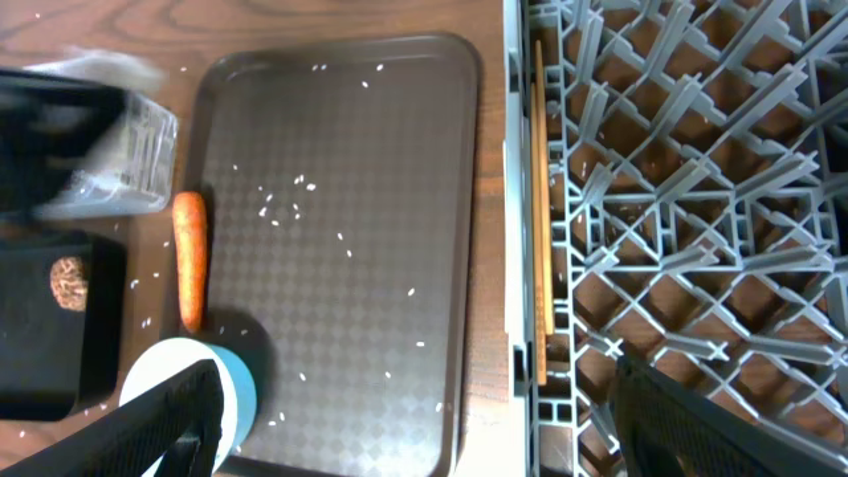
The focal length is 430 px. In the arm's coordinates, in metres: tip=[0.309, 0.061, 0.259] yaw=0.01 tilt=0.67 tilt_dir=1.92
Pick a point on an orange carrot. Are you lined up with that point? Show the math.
Orange carrot: pixel (190, 210)
Where the gripper would land if lowered straight down: (505, 343)
Gap right in the image ≈ -0.295 m
Gap up in the image ≈ 0.119 m
Image right, in the arm's axes = (cos(yaw), sin(yaw)) = (cos(0.01), sin(0.01)) = (1.000, 0.010)
Image up, in the arm's axes = (-sin(yaw), cos(yaw)) = (-0.010, 1.000)
Move = gap right × image right + gap up × image up = -0.295 × (1.000, 0.010) + 0.119 × (-0.010, 1.000) = (-0.296, 0.116) m
Target = tip + move = (0.309, 0.061) + (-0.296, 0.116) = (0.013, 0.177) m
Distance to move = √((-0.296)² + 0.116²) = 0.318 m
Lined up (within 0.02 m)? 0.318 ≥ 0.02, so no
